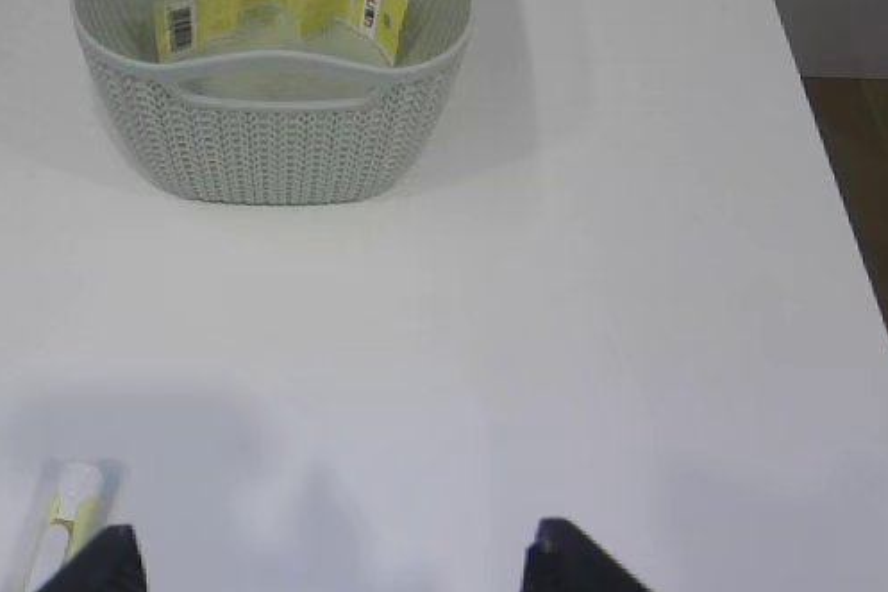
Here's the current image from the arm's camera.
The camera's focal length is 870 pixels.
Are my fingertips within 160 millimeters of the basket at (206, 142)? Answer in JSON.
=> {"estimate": false}
